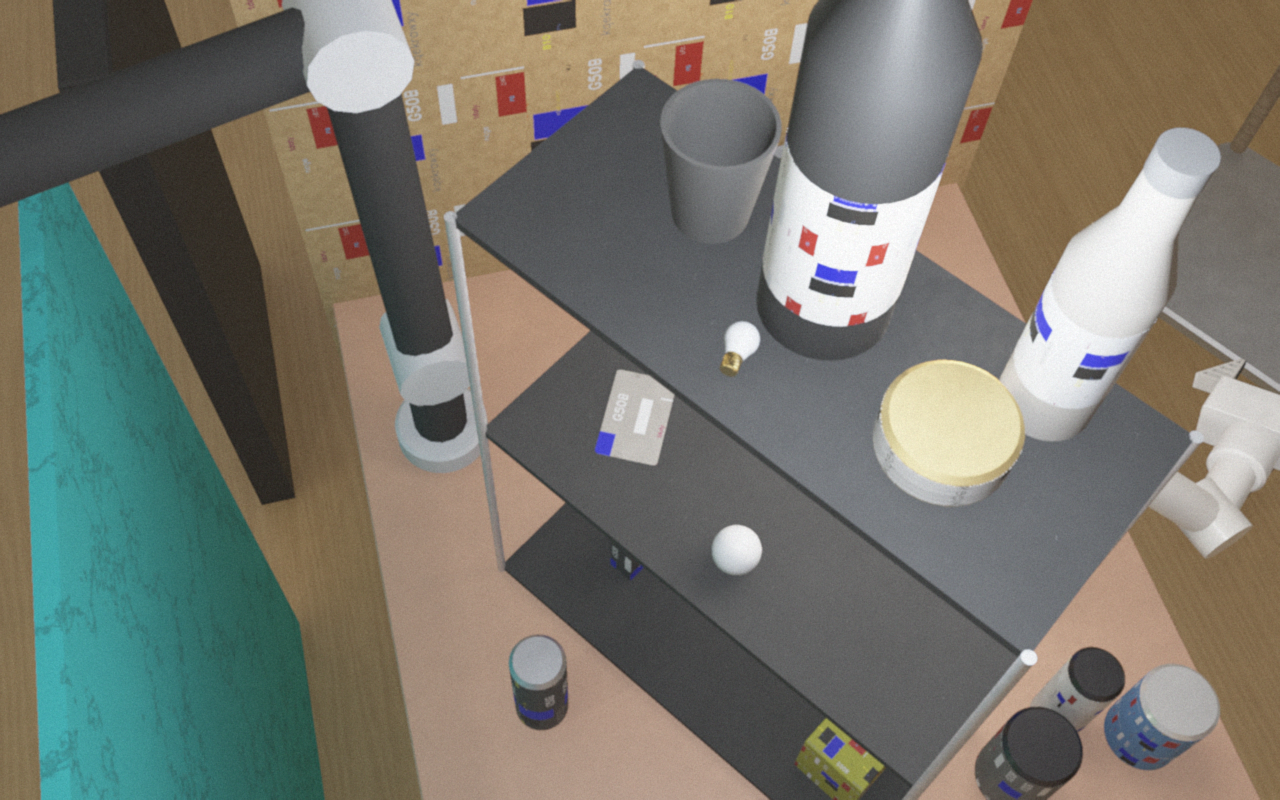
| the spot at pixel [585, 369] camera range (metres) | 1.17 |
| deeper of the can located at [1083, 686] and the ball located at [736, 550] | can |
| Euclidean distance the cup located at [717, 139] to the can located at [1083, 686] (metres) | 0.65 |
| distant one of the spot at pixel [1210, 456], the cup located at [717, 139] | spot at pixel [1210, 456] |
